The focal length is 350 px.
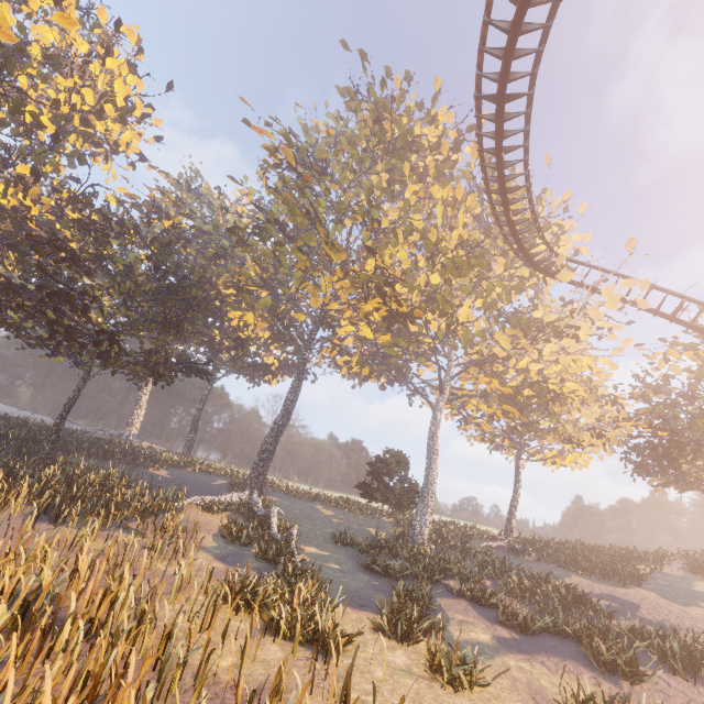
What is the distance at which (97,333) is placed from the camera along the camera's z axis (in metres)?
18.9

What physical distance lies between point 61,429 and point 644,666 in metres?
32.2

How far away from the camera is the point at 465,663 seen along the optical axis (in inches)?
405

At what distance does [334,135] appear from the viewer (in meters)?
32.0

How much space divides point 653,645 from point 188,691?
758 inches

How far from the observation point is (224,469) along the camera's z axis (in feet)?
127

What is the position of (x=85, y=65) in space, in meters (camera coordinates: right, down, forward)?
(-20.31, -21.81, 26.80)

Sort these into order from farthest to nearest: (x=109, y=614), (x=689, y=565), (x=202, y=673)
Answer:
(x=689, y=565) > (x=109, y=614) > (x=202, y=673)

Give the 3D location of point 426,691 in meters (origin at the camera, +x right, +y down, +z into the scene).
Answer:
(1.94, 8.89, 9.22)

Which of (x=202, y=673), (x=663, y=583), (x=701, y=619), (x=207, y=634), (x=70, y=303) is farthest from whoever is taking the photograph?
(x=663, y=583)

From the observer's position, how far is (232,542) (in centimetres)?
1830

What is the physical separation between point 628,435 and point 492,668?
22989 millimetres

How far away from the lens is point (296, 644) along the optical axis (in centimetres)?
921

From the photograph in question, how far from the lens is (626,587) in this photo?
24.7m

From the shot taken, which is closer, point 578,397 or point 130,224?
point 130,224

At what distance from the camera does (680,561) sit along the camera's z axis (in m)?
31.6

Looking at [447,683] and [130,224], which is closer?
[447,683]

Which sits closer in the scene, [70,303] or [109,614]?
[109,614]

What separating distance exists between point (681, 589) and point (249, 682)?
1319 inches

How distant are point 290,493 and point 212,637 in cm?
2628

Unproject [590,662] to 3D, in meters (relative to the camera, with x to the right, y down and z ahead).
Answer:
(8.81, 11.49, 13.02)

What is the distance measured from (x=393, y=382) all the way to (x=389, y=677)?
30.2 metres

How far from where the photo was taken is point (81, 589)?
7.97 meters
